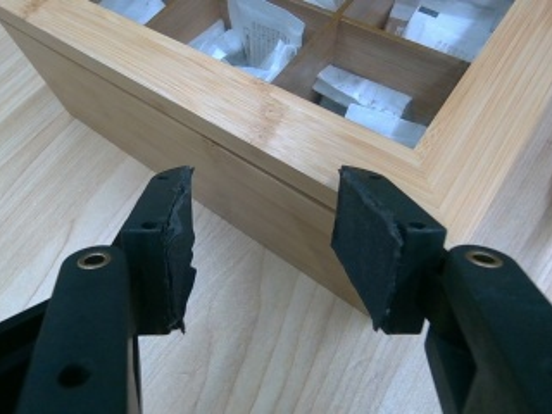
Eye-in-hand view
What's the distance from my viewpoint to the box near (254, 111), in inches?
~4.9in.
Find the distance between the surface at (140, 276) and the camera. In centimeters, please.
~7.8cm.
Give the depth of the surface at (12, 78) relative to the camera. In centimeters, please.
~25.8cm.
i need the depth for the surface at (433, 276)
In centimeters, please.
~8.0cm.
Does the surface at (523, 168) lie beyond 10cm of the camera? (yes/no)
Yes.
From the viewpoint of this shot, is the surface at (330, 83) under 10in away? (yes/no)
Yes.
